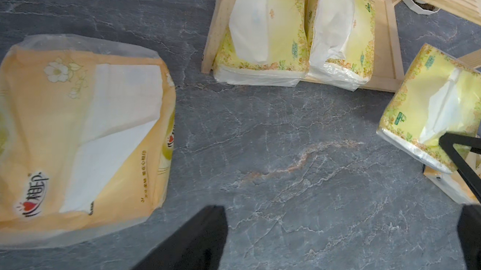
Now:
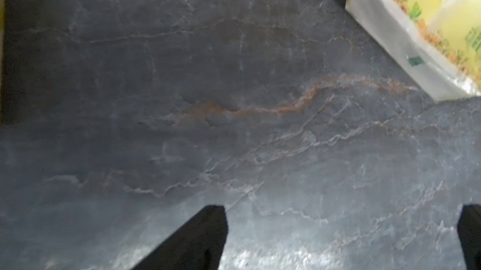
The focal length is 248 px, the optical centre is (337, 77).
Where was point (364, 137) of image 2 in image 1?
[337, 177]
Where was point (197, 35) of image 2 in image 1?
[244, 136]
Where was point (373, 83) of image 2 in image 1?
[337, 144]
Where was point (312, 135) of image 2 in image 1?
[308, 181]
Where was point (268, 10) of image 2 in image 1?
[277, 115]
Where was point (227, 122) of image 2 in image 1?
[263, 181]
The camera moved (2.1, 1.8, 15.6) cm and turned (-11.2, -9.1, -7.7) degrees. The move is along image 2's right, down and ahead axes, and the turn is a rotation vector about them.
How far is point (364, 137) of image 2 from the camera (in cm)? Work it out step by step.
Same point in image 1: (337, 177)
Lens distortion: small, but non-square pixels can throw off triangulation
Depth ~ 19.2 cm
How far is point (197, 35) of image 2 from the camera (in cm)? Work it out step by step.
Same point in image 1: (244, 136)
Lens distortion: small
With the camera's turn undone = (244, 136) rotated by (11.2, 9.1, 7.7) degrees = (285, 76)
Disparity in x = 285 - 197 = 88 px
Pixels from centre = 285 - 337 = -52 px
Depth = (focal length * move right - pixels from centre * move ahead) / disparity = (248 * 2.1 - (-52) * 15.6) / 88 = (520.8 - (-811.2)) / 88 = 1332 / 88 = 15.1 cm
